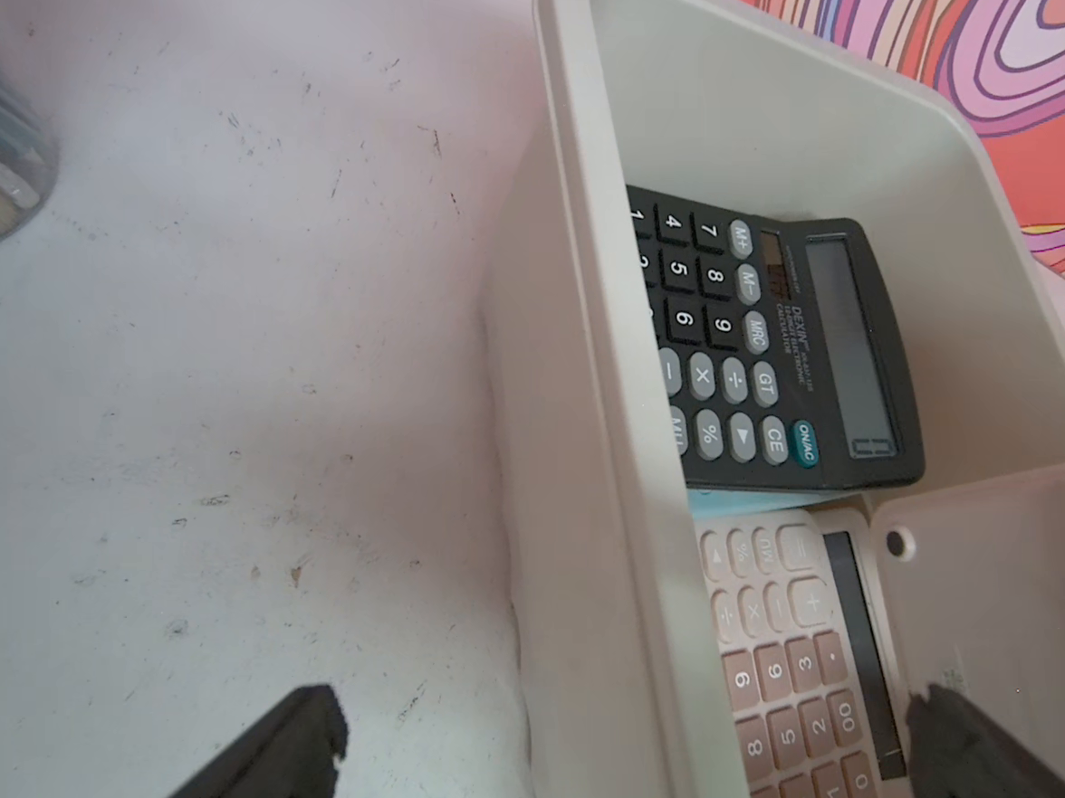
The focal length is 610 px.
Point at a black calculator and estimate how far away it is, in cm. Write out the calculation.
Location: (781, 354)
Endpoints: (754, 214), (809, 490)
Span in the image = √((809 - 754)² + (490 - 214)²) = 281 px
Physical span ≈ 11.6 cm
Distance = focal length · physical span / span in the image = 610 · 11.6 / 281 = 25.2 cm
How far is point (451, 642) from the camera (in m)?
0.225
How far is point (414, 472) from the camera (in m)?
0.241
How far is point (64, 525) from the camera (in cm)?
18.4
